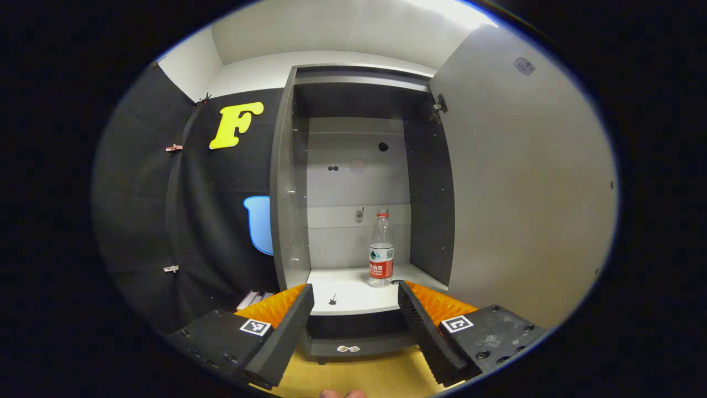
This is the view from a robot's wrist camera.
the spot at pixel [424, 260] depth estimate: 483 mm
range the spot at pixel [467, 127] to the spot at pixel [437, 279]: 423 mm
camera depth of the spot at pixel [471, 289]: 246 mm
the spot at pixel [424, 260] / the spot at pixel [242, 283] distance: 802 mm
